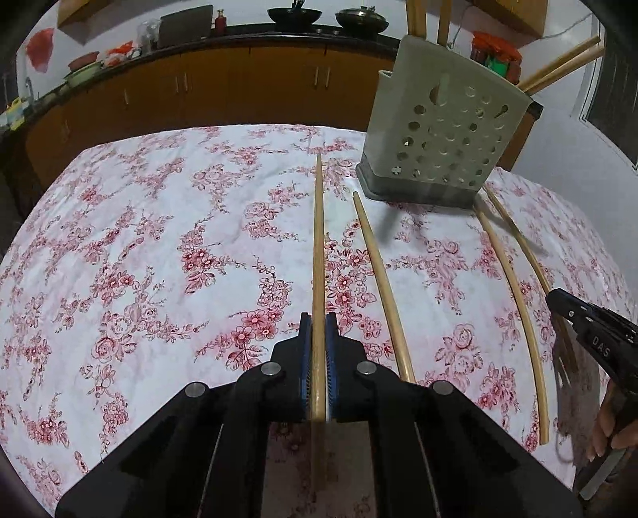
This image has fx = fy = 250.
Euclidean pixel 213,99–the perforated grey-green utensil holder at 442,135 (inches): 54
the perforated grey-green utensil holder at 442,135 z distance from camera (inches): 6
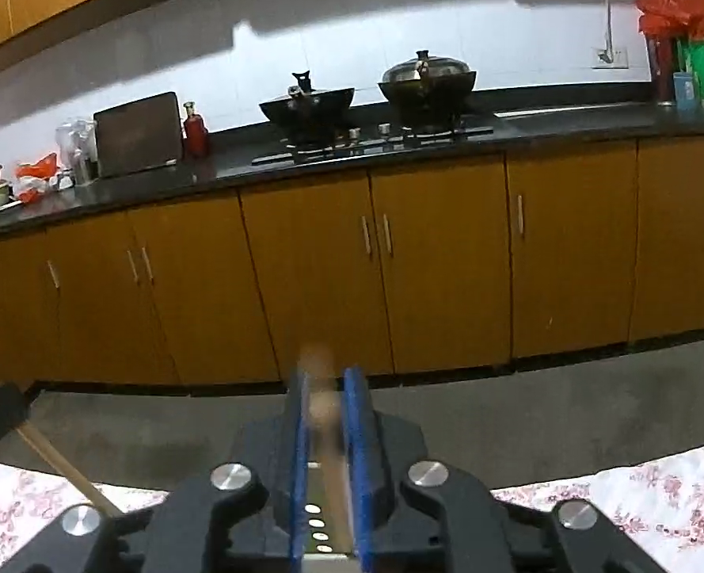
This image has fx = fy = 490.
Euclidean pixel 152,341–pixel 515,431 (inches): 49
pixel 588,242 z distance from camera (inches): 52
